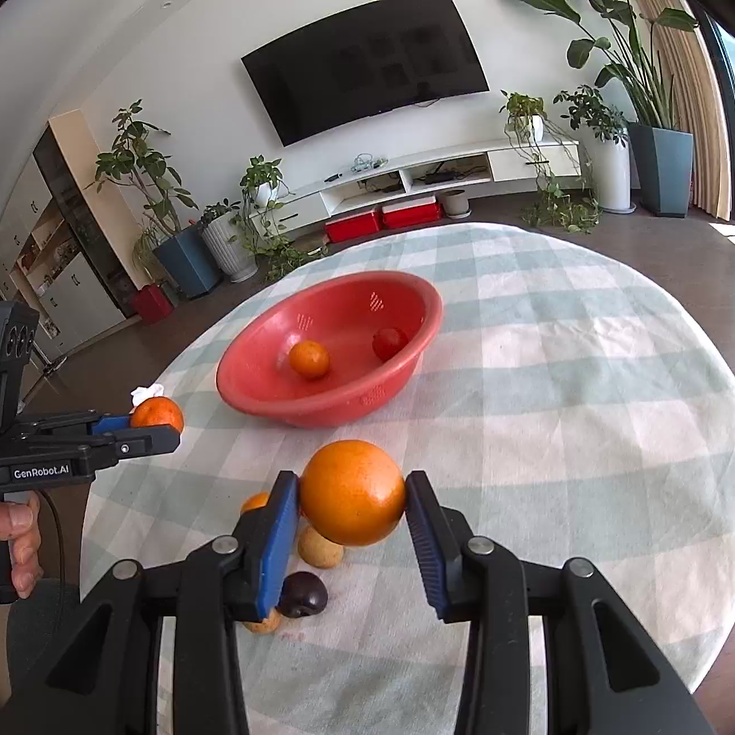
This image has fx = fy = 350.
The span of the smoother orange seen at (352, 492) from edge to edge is 4cm.
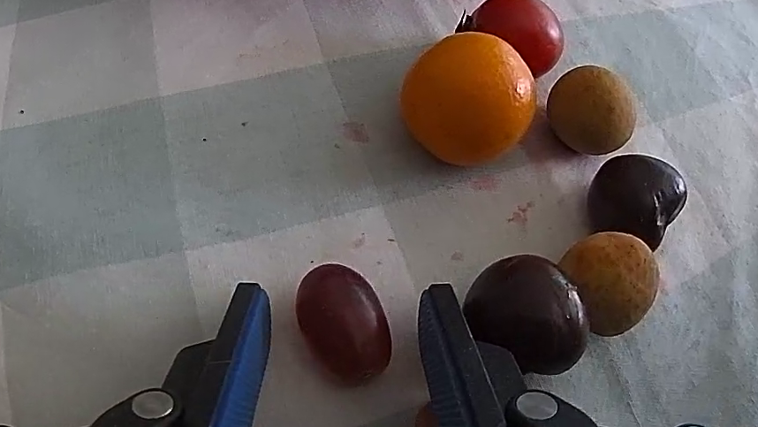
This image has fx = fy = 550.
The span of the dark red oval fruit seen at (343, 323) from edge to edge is 2cm.
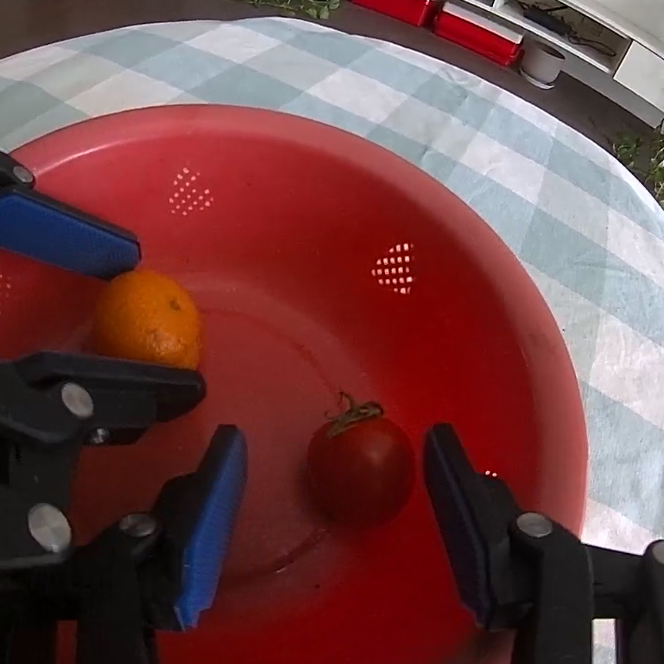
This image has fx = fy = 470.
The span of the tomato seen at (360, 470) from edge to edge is 3cm.
